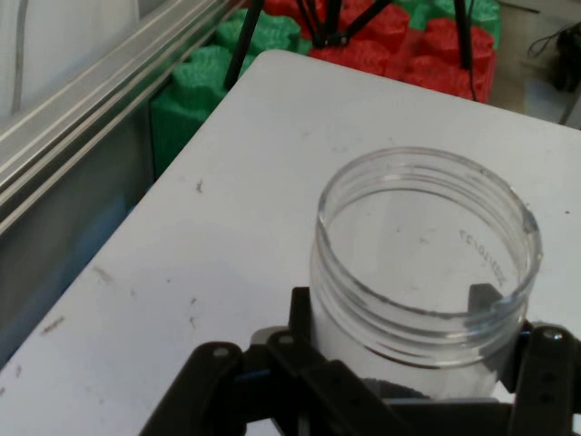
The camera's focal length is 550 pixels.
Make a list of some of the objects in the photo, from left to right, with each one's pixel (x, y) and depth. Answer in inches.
1. green plastic block: [195, 89]; 28.9 in
2. green plastic block: [249, 59]; 31.7 in
3. green plastic block: [270, 32]; 33.8 in
4. green plastic block: [304, 46]; 34.7 in
5. black tripod: [326, 34]; 32.8 in
6. red plastic block: [369, 56]; 33.3 in
7. red plastic block: [388, 28]; 36.2 in
8. red plastic block: [398, 64]; 34.4 in
9. red plastic block: [432, 73]; 32.7 in
10. red plastic block: [440, 38]; 36.1 in
11. red plastic block: [487, 85]; 35.4 in

